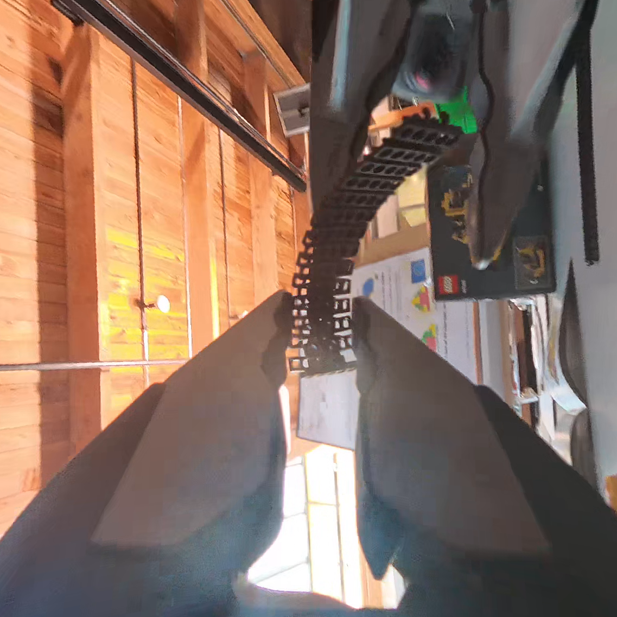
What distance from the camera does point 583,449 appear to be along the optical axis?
30.2cm

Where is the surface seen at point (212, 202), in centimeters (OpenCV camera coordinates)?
(-91.1, -99.4, 433.0)

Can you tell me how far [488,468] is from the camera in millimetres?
73

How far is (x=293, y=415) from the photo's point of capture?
163.78 inches

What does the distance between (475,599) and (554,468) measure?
0.029m

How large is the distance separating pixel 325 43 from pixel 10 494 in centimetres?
318.0

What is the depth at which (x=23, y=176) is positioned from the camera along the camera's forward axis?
289.9cm

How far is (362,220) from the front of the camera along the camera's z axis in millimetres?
126

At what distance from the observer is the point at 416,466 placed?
73 mm

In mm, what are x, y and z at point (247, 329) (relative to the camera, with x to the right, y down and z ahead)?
(-15, 6, 112)

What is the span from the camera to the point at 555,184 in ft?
1.323

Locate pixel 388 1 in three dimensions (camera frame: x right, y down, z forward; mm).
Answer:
(27, -100, 152)

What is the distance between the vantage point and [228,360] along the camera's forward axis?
0.102 metres

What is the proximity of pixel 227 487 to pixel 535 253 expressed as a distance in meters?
0.459

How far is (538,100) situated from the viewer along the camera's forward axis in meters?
0.130
